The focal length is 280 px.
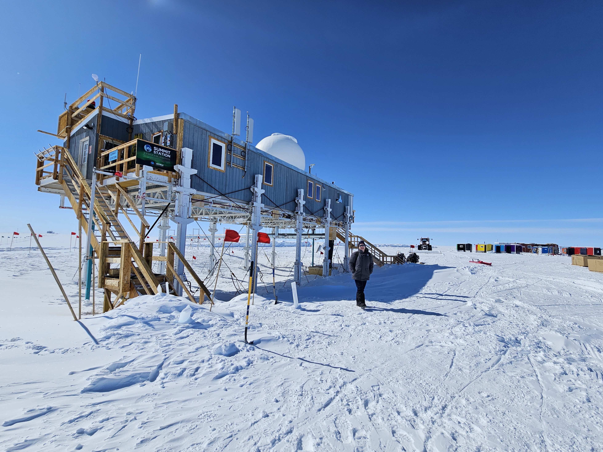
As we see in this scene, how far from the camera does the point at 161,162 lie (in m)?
11.5

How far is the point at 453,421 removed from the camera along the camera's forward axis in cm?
332

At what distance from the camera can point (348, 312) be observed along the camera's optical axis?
8.55 metres

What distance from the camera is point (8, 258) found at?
27.7 meters

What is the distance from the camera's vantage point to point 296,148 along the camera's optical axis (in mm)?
22487

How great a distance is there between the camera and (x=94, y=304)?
443 inches

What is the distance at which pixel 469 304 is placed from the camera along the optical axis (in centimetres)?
973

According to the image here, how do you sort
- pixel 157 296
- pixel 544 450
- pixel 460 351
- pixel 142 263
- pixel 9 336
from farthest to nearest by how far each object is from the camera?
pixel 142 263, pixel 157 296, pixel 460 351, pixel 9 336, pixel 544 450

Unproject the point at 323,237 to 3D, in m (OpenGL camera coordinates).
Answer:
(2.26, -1.12, -28.46)

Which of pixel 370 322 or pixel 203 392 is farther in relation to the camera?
pixel 370 322

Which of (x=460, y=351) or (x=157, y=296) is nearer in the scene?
(x=460, y=351)

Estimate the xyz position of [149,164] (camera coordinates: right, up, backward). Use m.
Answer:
(-5.93, 2.40, -11.06)

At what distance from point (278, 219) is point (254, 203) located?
747cm

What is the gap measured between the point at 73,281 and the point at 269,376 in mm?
20269

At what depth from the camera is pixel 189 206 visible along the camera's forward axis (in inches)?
488

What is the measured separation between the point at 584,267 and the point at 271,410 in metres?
35.6

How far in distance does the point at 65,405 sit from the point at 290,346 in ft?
11.3

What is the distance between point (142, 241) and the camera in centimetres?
934

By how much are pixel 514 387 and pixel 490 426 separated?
1345 millimetres

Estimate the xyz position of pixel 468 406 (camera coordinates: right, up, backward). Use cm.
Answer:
(217, -234, -366)

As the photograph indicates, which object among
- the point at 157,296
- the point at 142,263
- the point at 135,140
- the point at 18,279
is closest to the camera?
the point at 157,296

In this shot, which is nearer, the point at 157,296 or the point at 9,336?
the point at 9,336

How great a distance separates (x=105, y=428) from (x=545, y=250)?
81.9m
